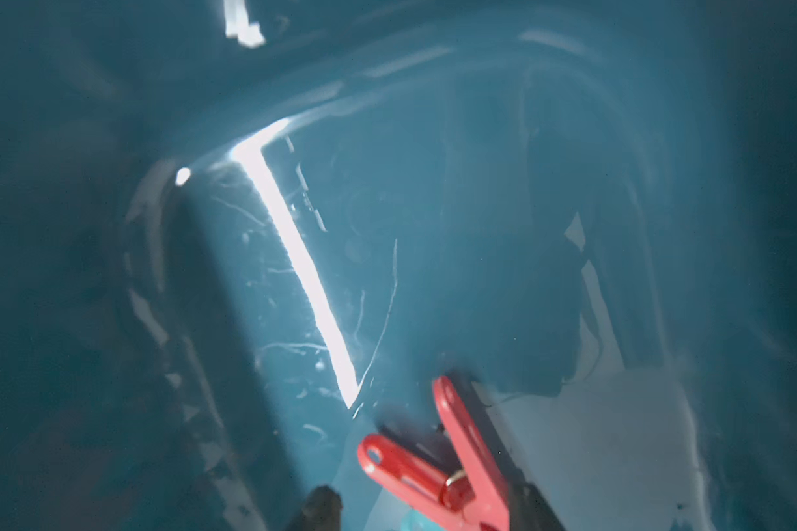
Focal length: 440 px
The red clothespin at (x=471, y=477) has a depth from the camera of 11.4 cm.
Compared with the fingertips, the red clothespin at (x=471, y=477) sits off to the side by 1.1 cm to the right.
